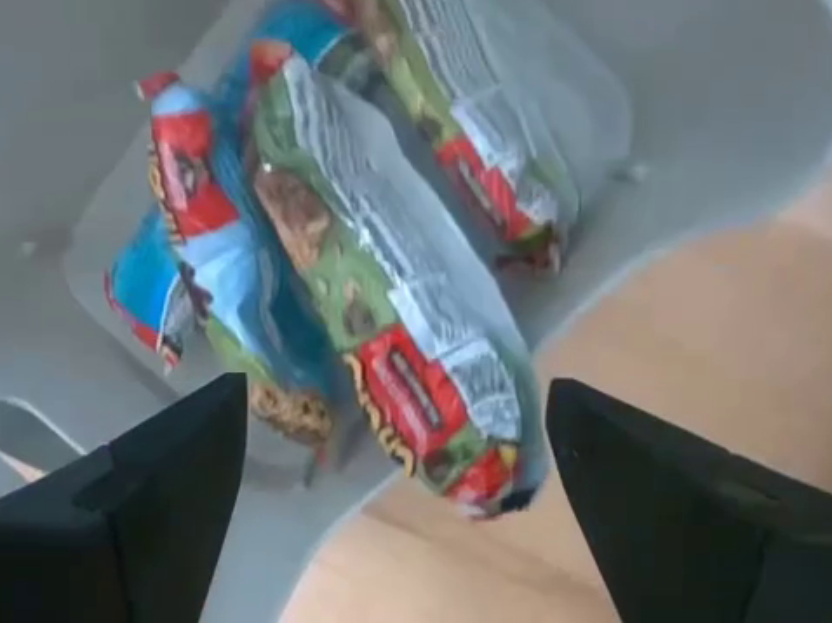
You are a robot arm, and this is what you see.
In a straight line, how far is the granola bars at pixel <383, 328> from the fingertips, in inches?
The fingertips are 0.8 in from the granola bars at pixel <383, 328>.
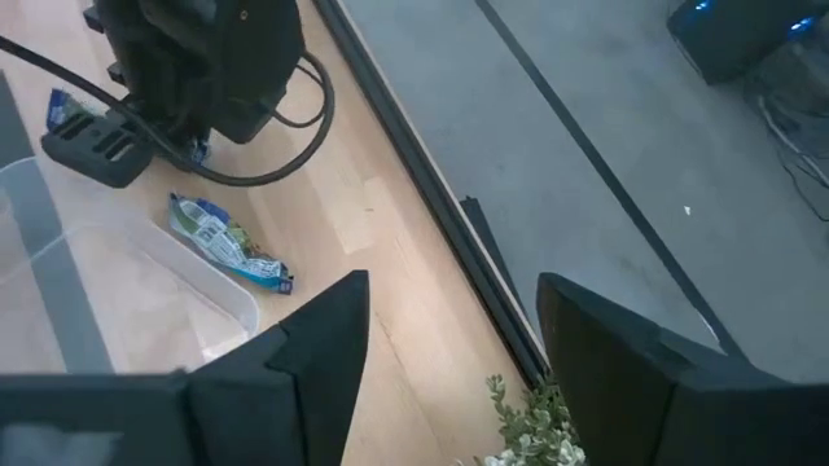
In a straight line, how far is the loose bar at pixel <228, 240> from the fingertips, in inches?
The fingertips are 11.8 in from the loose bar at pixel <228, 240>.
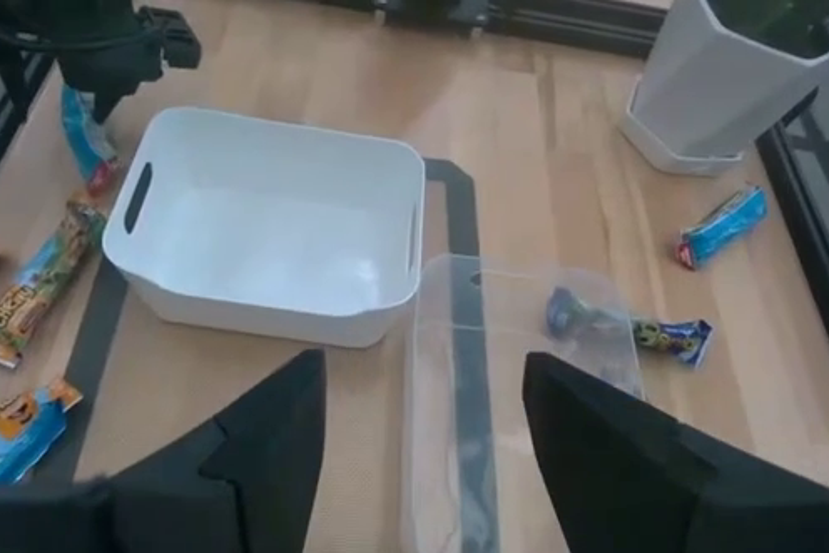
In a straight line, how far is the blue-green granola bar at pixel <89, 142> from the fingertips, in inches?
The fingertips are 16.7 in from the blue-green granola bar at pixel <89, 142>.
